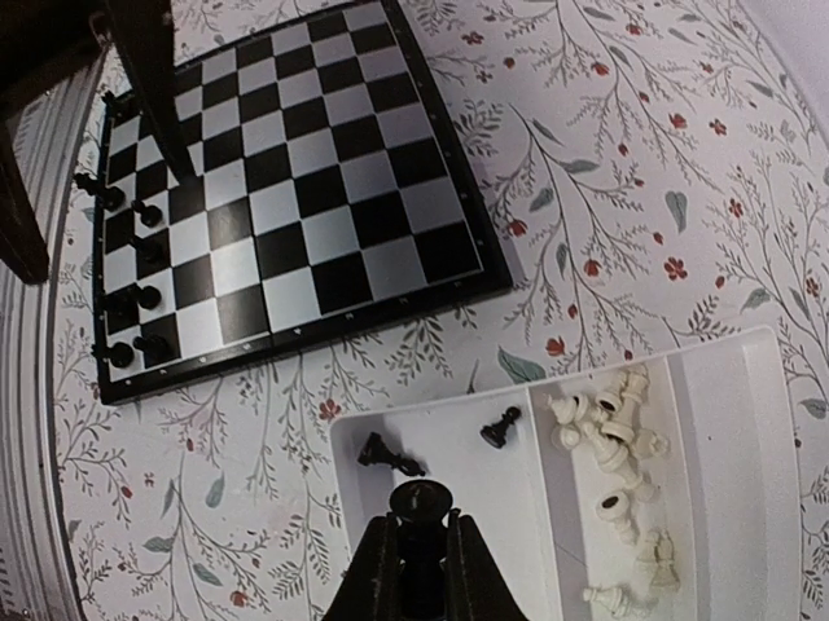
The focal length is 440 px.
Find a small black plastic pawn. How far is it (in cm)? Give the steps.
Location: (494, 432)
Edge pixels: (488, 442), (520, 410)
Apparent size = sqrt((520 - 488)**2 + (442 - 410)**2) = 45 px
Physical size ~ 2.5 cm
Distance from the camera = focal length * physical size / apparent size = 440 * 2.5 / 45 = 24.4 cm
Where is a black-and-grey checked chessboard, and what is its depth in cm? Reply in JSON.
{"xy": [332, 220], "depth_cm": 26.1}
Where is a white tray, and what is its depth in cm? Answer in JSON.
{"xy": [727, 503], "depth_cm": 21.3}
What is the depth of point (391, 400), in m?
0.250
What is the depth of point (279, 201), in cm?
26.7
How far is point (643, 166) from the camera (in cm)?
27.3
